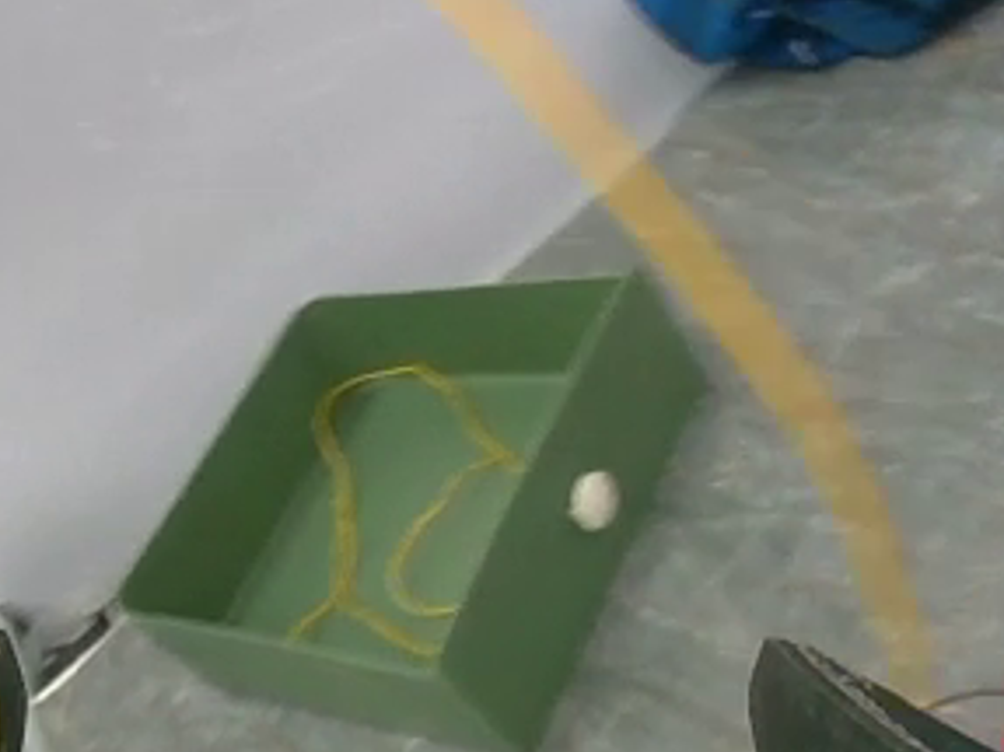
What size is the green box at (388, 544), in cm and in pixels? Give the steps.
True size ≈ 19.6 cm
Opposite edges: (312, 708), (508, 286)
Apparent size = sqrt((508 - 312)^2 + (708 - 286)^2) = 465 px
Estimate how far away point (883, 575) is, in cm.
45.7
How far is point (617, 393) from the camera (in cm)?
51.6
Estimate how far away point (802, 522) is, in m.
0.489
